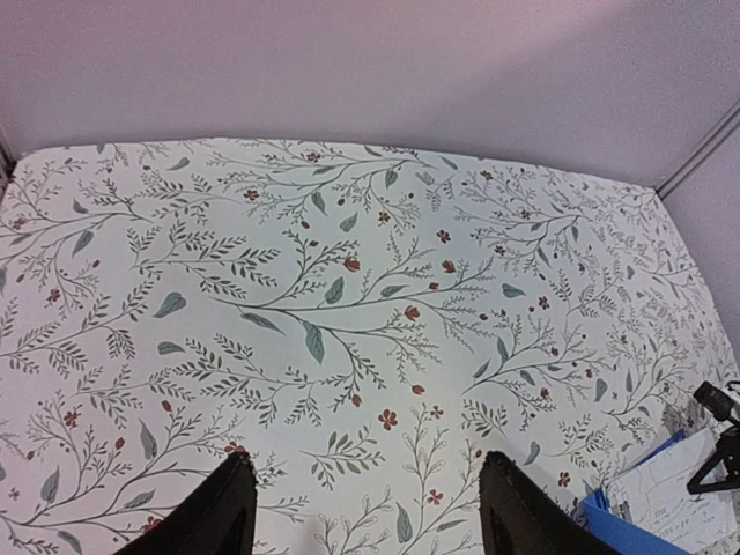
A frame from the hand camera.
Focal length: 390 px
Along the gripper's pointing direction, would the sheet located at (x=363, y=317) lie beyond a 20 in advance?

nope

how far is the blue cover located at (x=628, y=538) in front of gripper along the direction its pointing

approx. 3.7 cm

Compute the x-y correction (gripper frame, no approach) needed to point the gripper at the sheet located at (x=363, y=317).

0.4 cm left, 10.1 cm down

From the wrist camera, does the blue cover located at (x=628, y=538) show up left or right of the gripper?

right

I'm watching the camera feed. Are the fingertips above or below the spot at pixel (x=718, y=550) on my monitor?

above

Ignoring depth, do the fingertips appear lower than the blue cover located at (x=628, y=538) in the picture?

nope

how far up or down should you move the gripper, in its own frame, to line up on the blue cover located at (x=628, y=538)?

17.3 cm down

